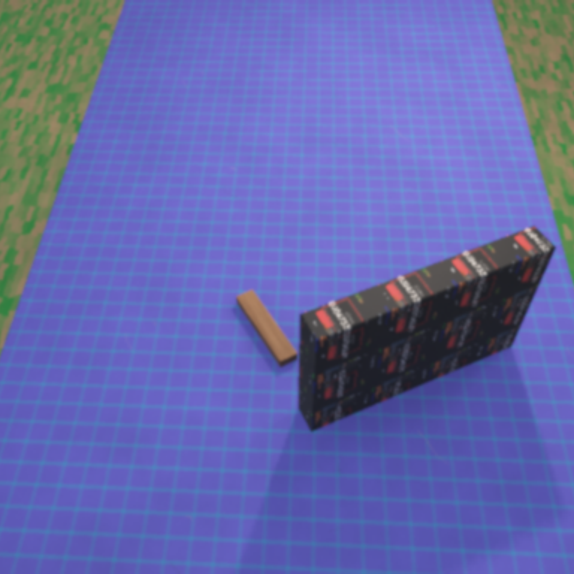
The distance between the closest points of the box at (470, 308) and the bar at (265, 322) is 0.042m.
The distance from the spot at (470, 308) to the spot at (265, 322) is 0.188m.
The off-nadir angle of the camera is 39°.
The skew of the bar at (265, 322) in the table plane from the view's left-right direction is 60°.
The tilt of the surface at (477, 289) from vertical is 0°.
